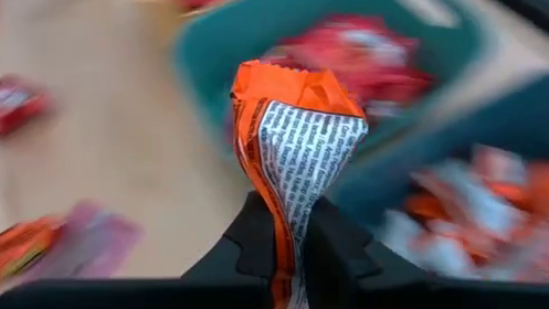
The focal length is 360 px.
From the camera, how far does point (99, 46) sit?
0.365 meters

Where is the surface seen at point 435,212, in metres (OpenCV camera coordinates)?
(0.106, 0.038, 0.245)

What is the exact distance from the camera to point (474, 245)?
218mm

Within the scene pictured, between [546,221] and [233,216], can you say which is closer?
[546,221]

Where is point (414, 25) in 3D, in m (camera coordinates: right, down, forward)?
(0.117, -0.108, 0.303)

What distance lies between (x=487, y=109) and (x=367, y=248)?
7.78 inches

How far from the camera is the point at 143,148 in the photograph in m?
0.306

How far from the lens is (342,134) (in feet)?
0.294

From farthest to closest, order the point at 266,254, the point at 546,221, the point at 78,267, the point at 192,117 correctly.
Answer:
the point at 192,117 → the point at 78,267 → the point at 546,221 → the point at 266,254

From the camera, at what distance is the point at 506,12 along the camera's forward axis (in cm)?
36.5

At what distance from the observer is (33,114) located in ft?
1.050

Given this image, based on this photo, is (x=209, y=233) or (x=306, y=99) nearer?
(x=306, y=99)

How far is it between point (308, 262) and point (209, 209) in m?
0.204

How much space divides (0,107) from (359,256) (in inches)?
14.29

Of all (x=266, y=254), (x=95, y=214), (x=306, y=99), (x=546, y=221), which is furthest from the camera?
(x=95, y=214)

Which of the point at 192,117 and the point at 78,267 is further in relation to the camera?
the point at 192,117

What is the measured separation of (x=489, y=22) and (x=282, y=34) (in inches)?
8.31

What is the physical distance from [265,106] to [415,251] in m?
0.185

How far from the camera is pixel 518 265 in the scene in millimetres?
215

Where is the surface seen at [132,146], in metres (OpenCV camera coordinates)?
(-0.125, -0.007, 0.307)

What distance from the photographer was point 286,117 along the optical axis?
9.0 cm

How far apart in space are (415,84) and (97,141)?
270mm

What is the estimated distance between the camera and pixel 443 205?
0.797 feet
